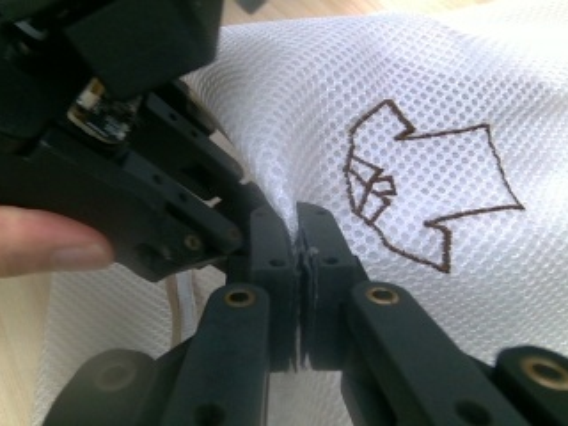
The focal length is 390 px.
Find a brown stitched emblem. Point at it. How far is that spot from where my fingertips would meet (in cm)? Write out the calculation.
Where the fingertips would meet: at (285, 234), depth ≈ 11.2 cm
Brown stitched emblem: at (426, 180), depth ≈ 14.6 cm
Forward = object depth - fingertip depth = 14.6 - 11.2 = 3.4 cm
Right of the fingertips ≈ 5.6 cm
Down from the fingertips ≈ -1.9 cm
Straight-line distance = sqrt(forward^2 + right^2 + down^2) = sqrt(3.4^2 + 5.6^2 + (-1.9)^2) = 6.8 cm
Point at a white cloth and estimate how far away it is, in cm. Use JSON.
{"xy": [439, 123], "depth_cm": 15.3}
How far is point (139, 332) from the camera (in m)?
0.17
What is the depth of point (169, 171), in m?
0.15
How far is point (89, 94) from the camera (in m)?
0.08
